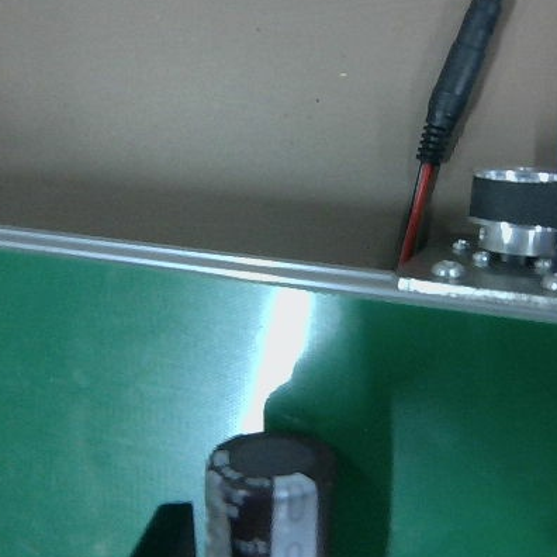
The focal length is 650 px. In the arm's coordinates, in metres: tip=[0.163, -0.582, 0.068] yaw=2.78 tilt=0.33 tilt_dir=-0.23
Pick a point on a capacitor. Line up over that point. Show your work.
Capacitor: at (270, 481)
Where the gripper would land: (390, 511)
Gap right in the image ≈ -0.018 m
Gap up in the image ≈ 0.018 m
Image right, in the arm's axes = (cos(yaw), sin(yaw)) = (cos(2.78), sin(2.78)) = (-0.935, 0.354)
Image up, in the arm's axes = (-sin(yaw), cos(yaw)) = (-0.354, -0.935)
Move = gap right × image right + gap up × image up = -0.018 × (-0.935, 0.354) + 0.018 × (-0.354, -0.935) = (0.010, -0.023) m
New position = tip + move = (0.163, -0.582) + (0.010, -0.023) = (0.173, -0.605) m
Length of the move = √(0.010² + (-0.023)²) = 0.025 m
Lined up before moving (within 0.02 m)? 0.025 ≥ 0.02, so no
